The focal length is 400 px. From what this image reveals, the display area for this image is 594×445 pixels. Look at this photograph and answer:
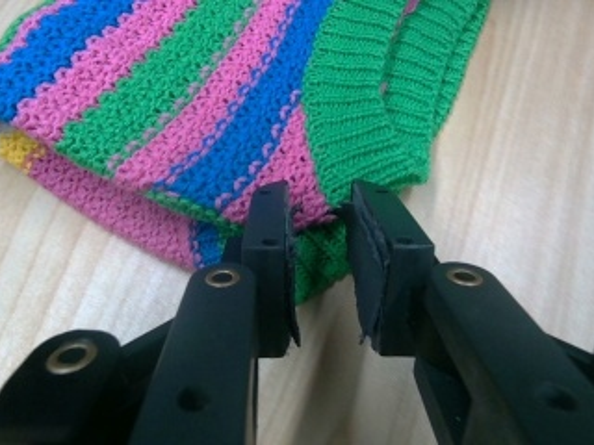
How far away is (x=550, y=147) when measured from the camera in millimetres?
122

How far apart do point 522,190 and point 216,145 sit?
88 mm

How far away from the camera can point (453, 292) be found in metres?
0.07

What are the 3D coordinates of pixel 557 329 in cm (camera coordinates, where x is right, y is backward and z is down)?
(6.5, -10.1, 2.7)

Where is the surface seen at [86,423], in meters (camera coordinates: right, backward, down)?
(-0.026, -0.049, 0.025)

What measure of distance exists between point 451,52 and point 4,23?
178 millimetres

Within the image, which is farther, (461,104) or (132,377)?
(461,104)

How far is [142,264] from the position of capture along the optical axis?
115mm

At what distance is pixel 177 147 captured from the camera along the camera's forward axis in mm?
104

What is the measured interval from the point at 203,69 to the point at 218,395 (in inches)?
3.74

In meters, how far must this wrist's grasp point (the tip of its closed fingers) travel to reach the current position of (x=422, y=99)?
0.05

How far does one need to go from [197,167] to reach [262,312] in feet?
0.14

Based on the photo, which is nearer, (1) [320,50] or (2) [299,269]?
(2) [299,269]

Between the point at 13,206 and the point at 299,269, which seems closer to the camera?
the point at 299,269

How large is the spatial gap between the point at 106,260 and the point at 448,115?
113 millimetres

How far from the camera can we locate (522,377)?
0.05 metres

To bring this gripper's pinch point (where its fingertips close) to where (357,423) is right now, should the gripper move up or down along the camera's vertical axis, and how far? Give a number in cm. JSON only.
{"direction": "down", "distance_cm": 4.6}

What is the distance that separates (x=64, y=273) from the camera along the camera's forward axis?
0.12m

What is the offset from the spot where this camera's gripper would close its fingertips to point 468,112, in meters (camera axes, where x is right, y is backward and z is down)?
(0.047, -0.017, -0.037)

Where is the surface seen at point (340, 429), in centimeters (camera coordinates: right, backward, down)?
(1.0, -9.6, 4.9)

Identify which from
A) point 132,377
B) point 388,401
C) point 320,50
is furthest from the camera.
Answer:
point 320,50

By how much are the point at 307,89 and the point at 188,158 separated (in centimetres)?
3.8

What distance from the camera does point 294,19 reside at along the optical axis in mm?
127

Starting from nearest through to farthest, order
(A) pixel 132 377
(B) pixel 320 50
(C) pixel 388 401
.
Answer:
(A) pixel 132 377
(C) pixel 388 401
(B) pixel 320 50

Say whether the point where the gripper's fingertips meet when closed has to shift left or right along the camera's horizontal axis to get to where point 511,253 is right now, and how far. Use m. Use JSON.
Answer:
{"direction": "right", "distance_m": 0.050}

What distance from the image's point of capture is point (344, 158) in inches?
4.04

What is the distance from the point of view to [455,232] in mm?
113
